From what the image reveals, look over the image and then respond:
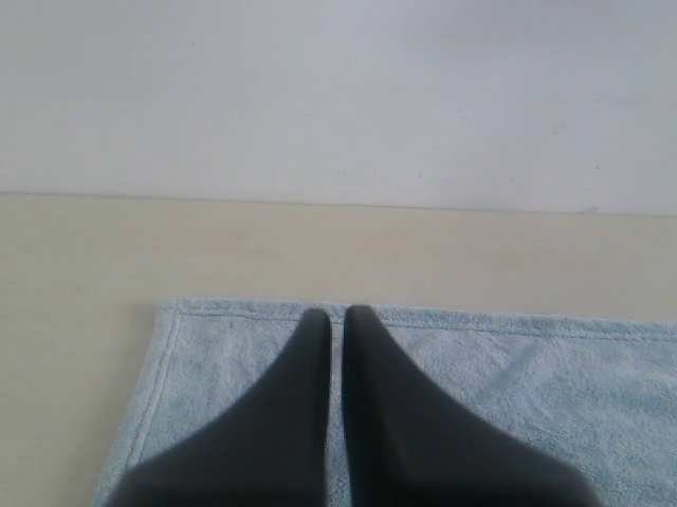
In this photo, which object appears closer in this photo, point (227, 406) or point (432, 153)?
point (227, 406)

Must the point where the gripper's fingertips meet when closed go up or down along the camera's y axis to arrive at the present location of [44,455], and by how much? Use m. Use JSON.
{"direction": "down", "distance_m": 0.131}

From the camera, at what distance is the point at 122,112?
58.8 centimetres

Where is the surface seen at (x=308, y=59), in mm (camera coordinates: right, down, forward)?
(-29, -179, 547)

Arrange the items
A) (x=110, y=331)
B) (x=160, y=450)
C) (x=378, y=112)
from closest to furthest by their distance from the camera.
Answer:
1. (x=160, y=450)
2. (x=110, y=331)
3. (x=378, y=112)

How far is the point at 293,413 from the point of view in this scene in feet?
0.233

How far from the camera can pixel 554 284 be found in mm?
567

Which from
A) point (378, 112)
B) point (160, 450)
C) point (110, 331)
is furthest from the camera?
point (378, 112)

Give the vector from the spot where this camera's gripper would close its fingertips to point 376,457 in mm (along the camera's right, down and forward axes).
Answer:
(4, -2, -50)

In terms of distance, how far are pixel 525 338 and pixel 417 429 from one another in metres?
0.470

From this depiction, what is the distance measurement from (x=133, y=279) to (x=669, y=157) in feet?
2.058

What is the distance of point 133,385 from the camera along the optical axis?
435 mm

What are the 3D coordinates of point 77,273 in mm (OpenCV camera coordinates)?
(-267, 44, 543)

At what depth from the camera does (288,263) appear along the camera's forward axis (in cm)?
57.4

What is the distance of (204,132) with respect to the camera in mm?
604

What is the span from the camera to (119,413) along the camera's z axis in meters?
0.412

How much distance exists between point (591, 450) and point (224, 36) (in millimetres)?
497

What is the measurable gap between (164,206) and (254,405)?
616 mm

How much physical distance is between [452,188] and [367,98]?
0.167 metres

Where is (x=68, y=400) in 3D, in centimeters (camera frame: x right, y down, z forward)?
(-21.4, 13.6, 42.0)

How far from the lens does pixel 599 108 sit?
58.5cm

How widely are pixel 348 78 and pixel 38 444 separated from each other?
432 millimetres

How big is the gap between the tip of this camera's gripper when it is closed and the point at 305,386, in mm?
41

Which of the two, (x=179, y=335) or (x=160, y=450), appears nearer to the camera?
(x=160, y=450)

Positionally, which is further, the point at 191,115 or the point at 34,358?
the point at 191,115

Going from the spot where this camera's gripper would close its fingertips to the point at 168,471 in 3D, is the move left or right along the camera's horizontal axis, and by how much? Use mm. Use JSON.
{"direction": "left", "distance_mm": 19}

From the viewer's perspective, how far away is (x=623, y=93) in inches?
22.56
